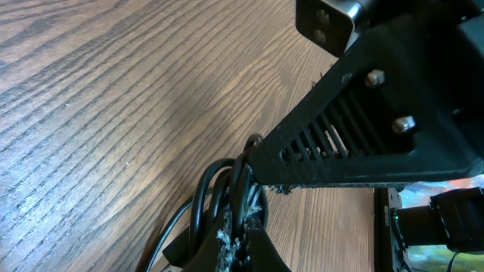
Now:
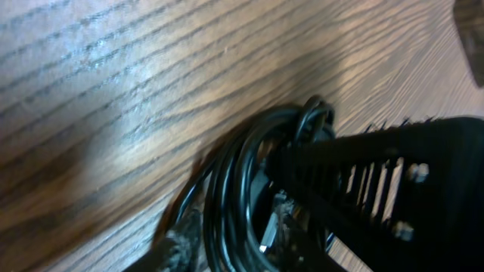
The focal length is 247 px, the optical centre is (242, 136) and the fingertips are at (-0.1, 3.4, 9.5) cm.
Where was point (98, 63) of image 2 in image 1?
[28, 214]
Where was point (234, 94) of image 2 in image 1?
[144, 191]
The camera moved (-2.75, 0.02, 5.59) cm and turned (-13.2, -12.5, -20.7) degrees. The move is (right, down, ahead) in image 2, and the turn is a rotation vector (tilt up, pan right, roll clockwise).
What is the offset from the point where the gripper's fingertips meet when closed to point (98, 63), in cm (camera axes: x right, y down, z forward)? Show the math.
Match in image 1: (28, 214)
Lens distortion: small
With the camera's turn undone = (28, 214) rotated by (13.2, 12.5, 20.7) degrees = (108, 90)
Disparity in y = 90 - 63 = 27 px
Pixels from centre = 90 - 136 = -46 px
Depth = (focal length · move down - pixels from centre · move ahead) / disparity = (247 · 0.02 - (-46) · 5.59) / 27 = (4.94 - (-257.14)) / 27 = 262.08 / 27 = 9.7 cm
Right of the camera = (x - centre x) · depth / focal length = (98 - 242) · 9.7 / 247 = -5.7 cm
Down from the camera = (y - centre y) · depth / focal length = (63 - 136) · 9.7 / 247 = -2.9 cm
From the fingertips = (right, down, depth) - fingertips = (-5.7, -2.9, 9.7) - (-0.1, 3.4, 9.5) = (-5.6, -6.3, 0.2) cm
Between the fingers? no
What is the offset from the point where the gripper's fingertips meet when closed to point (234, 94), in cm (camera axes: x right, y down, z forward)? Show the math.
Match in image 1: (144, 191)
Lens distortion: small
With the camera's turn undone = (144, 191) rotated by (13.2, 12.5, 20.7) degrees = (200, 107)
Disparity in x = 200 - 234 = -34 px
Pixels from centre = 200 - 242 = -42 px
Depth = (focal length · move right - pixels from centre · move ahead) / disparity = (247 · (-2.75) - (-42) · 5.59) / (-34) = (-679.25 - (-234.78)) / (-34) = -444.47 / (-34) = 13.1 cm
Right of the camera = (x - centre x) · depth / focal length = (234 - 242) · 13.1 / 247 = -0.4 cm
Down from the camera = (y - centre y) · depth / focal length = (94 - 136) · 13.1 / 247 = -2.2 cm
From the fingertips = (right, down, depth) - fingertips = (-0.4, -2.2, 13.1) - (-0.1, 3.4, 9.5) = (-0.3, -5.6, 3.6) cm
Between the fingers? no
